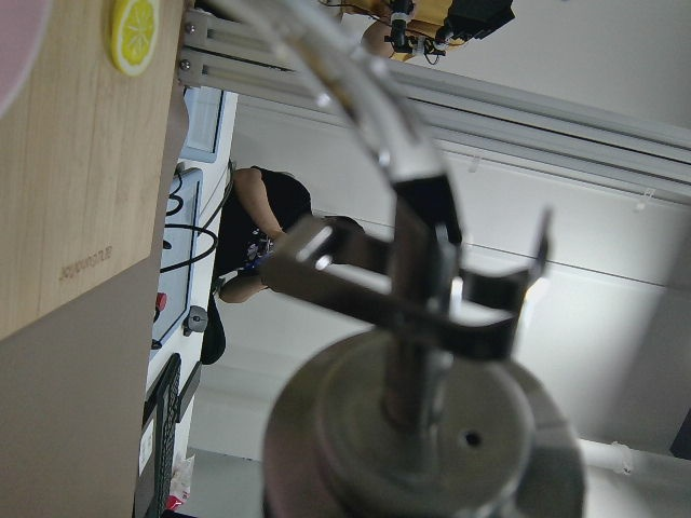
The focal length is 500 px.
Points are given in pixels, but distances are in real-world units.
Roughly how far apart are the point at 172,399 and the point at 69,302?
2.414 feet

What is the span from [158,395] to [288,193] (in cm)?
110.9

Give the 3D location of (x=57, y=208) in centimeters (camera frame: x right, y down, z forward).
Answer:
(-17.5, -2.9, 30.2)

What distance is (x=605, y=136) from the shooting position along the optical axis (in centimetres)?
48.2

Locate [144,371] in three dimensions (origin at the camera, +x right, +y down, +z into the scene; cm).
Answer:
(-23.6, 13.3, 58.2)

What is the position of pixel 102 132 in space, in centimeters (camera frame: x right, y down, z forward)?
(-16.4, -8.4, 33.4)

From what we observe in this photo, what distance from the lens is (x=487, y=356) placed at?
145 millimetres

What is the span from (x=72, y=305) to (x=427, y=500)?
0.327m

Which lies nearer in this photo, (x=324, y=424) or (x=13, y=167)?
(x=324, y=424)

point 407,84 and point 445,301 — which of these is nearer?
point 445,301

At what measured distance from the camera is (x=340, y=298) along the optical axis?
15.5 centimetres

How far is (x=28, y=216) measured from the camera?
276 millimetres

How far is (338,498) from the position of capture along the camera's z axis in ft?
0.537

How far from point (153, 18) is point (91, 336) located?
0.259m

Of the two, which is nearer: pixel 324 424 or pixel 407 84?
pixel 324 424

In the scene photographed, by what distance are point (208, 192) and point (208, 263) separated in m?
0.202

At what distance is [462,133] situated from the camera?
1.603 feet

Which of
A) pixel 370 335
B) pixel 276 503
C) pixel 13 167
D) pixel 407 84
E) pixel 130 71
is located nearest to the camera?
pixel 276 503

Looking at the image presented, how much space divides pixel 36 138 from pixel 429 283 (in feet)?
0.774

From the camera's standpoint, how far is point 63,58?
10.82 inches

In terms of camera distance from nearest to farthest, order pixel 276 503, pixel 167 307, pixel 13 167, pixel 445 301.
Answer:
pixel 445 301
pixel 276 503
pixel 13 167
pixel 167 307

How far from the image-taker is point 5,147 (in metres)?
0.246

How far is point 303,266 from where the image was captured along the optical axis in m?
0.159
